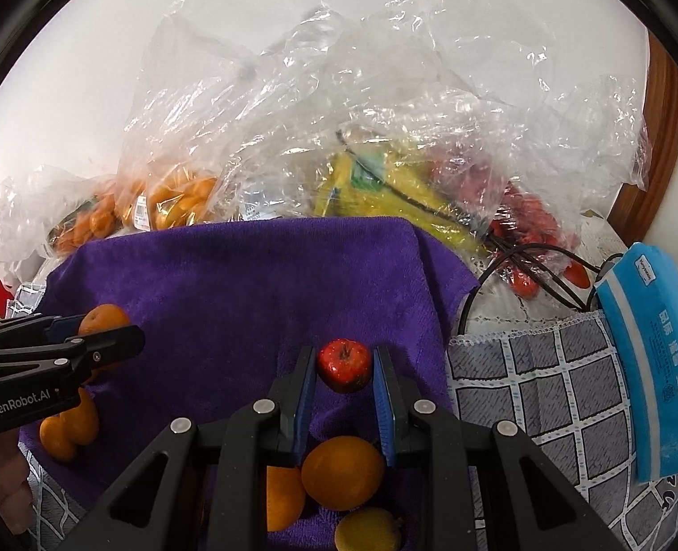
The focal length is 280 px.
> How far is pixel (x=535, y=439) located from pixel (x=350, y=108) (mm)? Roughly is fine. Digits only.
246
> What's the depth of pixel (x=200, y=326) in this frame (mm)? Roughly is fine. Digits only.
166
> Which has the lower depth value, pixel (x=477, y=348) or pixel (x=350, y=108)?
pixel (x=477, y=348)
